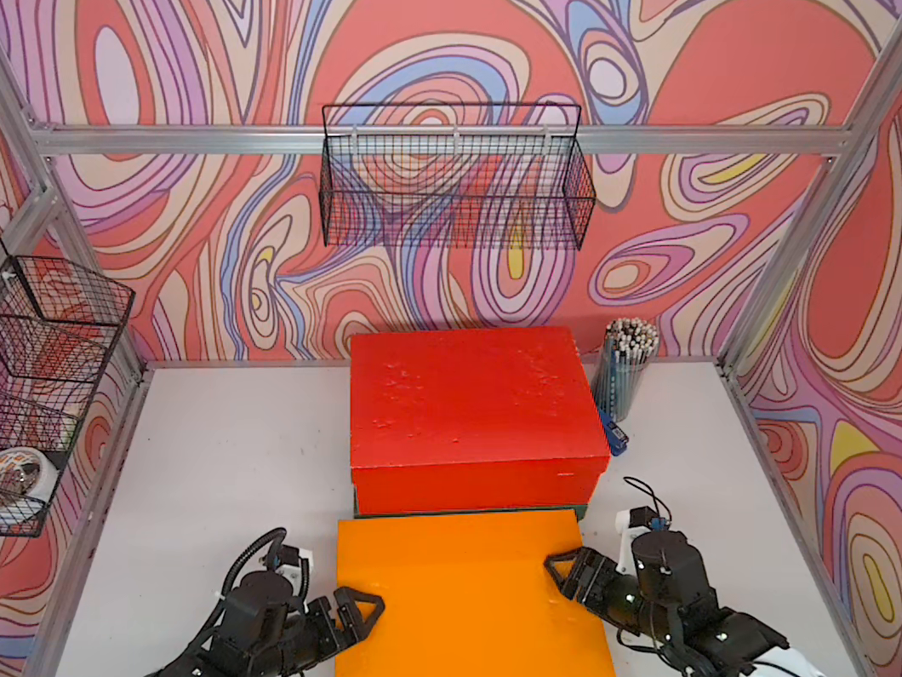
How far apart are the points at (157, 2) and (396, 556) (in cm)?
78.7
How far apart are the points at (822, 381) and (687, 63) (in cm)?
52.9
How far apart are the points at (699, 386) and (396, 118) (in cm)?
75.8
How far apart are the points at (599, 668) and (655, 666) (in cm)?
16.2
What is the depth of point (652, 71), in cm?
86.0
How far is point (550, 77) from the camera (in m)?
0.87
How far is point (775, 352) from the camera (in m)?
1.13
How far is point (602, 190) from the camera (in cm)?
98.8
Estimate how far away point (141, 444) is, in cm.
111.5
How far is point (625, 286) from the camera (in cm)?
113.9
